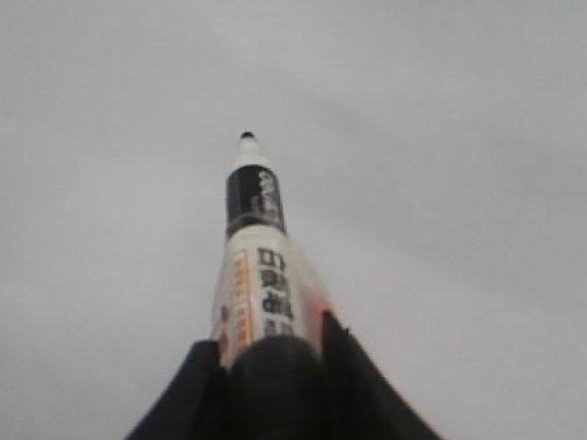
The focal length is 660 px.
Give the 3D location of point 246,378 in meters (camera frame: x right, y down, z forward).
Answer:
(-0.007, 0.023, 0.097)

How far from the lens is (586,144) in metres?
0.251

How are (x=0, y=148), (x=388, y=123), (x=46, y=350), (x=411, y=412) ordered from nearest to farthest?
1. (x=411, y=412)
2. (x=388, y=123)
3. (x=0, y=148)
4. (x=46, y=350)

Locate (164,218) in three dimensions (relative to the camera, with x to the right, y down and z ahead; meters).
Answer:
(-0.065, -0.001, 0.331)

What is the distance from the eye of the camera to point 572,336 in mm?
277

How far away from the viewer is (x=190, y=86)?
11.89 inches

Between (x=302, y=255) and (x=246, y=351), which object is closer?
(x=246, y=351)

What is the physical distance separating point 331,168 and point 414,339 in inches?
3.42

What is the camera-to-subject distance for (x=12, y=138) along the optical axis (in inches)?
13.79

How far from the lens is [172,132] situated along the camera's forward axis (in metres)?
0.313

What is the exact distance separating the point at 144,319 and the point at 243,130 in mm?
126

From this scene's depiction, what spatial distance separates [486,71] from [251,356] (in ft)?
0.615

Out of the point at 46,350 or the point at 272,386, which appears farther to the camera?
the point at 46,350

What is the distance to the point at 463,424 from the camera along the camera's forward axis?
1.011 feet

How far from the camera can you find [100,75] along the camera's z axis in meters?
0.318

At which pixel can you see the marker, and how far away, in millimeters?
(256, 251), 143 millimeters

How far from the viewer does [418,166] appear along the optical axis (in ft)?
0.906

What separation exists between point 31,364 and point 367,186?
24.6 centimetres
